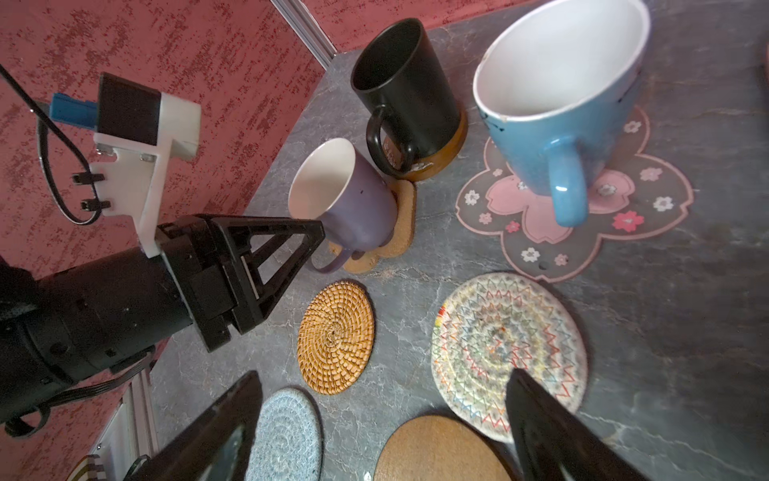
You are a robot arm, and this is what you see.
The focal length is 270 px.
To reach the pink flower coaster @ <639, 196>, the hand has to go right.
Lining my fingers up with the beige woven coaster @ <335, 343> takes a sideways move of 4.4 cm to the left.
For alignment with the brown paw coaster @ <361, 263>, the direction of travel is left.
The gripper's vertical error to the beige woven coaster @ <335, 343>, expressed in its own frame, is 13.6 cm down.
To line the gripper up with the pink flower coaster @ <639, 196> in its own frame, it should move 18.3 cm to the right and 2.4 cm up.
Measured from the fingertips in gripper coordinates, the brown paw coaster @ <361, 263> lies 1.7 cm to the left, 7.7 cm down and 19.6 cm forward.
